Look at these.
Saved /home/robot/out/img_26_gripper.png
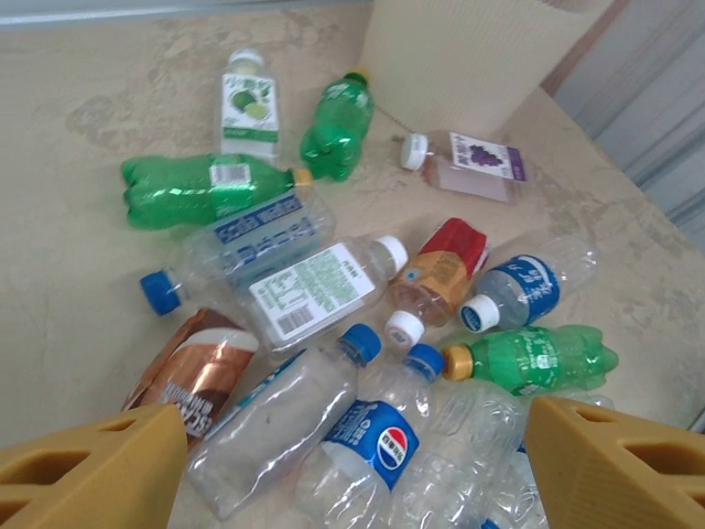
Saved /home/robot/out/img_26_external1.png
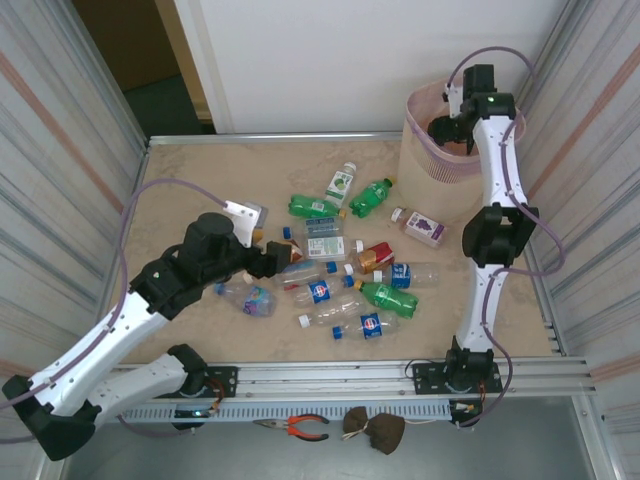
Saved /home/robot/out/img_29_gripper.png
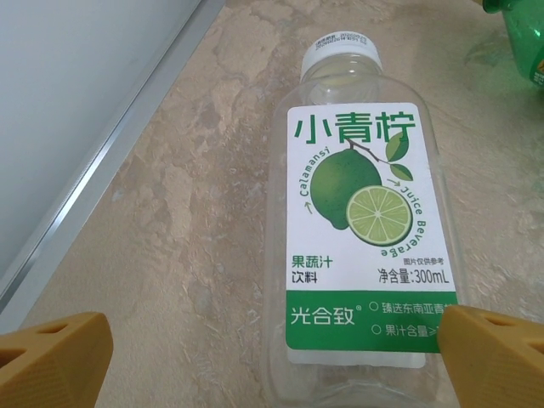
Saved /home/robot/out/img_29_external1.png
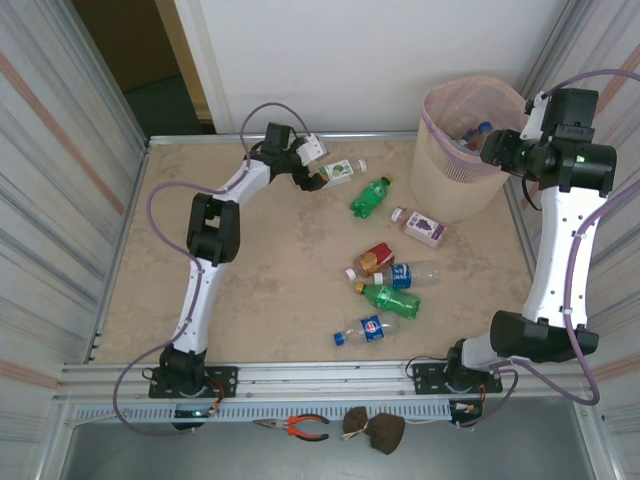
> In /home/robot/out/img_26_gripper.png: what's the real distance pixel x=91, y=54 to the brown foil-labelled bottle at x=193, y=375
39.8 centimetres.
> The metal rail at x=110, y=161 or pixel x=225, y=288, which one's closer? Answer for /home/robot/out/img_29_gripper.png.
Pixel x=225, y=288.
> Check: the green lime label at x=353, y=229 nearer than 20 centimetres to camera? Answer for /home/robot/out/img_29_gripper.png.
Yes.
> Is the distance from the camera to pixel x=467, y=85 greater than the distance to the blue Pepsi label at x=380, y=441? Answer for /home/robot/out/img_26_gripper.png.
Yes.
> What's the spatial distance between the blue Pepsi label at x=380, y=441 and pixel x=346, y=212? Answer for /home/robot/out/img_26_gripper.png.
23.7 centimetres.
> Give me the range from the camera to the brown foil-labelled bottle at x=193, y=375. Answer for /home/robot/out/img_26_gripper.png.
27.4 centimetres.
